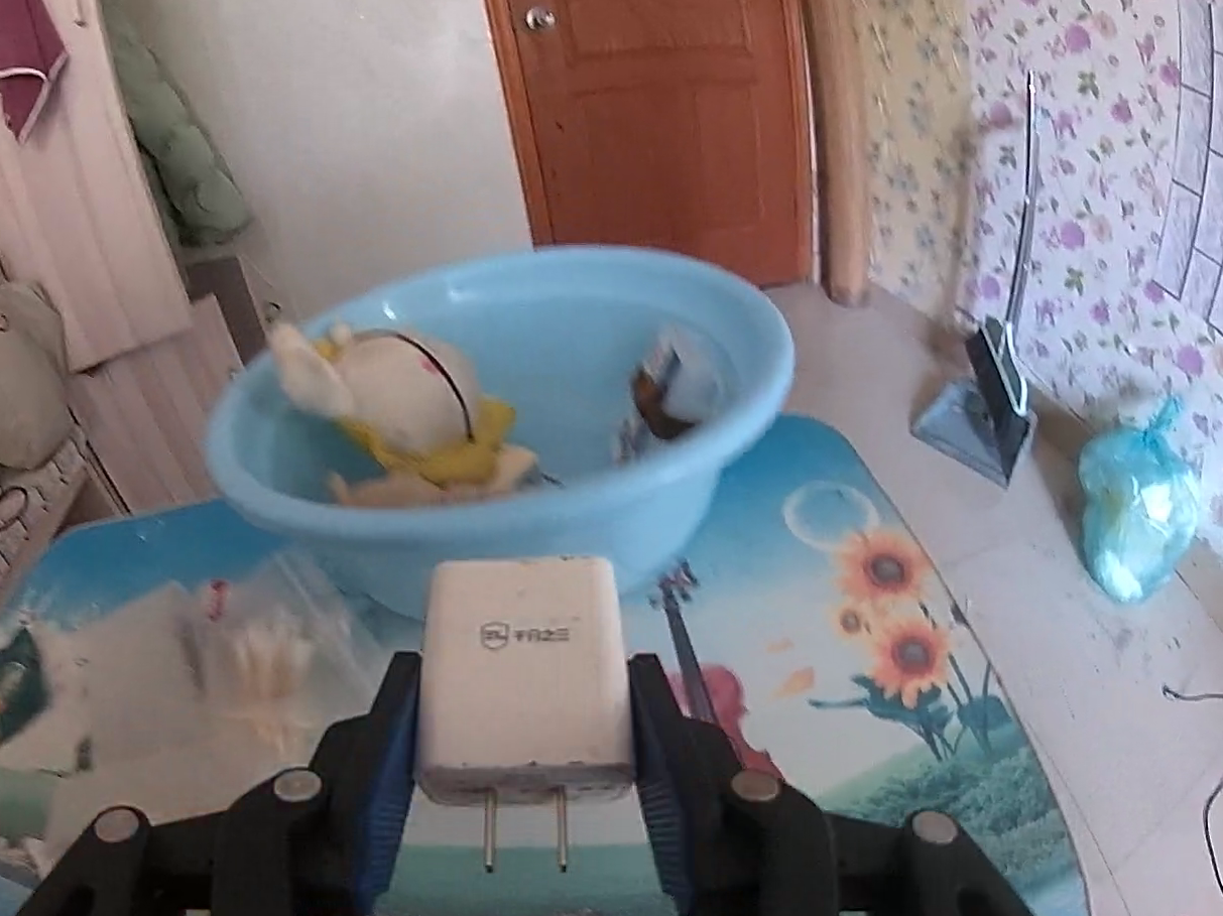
> Any idea how wide the white charger block near column 524, row 661 is? Reply in plain English.
It's about 3.6 cm across.
> Say which is more distant from the camera: the light-blue plastic basin near column 553, row 329 or the white charger block near column 524, row 661. Reply in plain English.
It's the light-blue plastic basin.
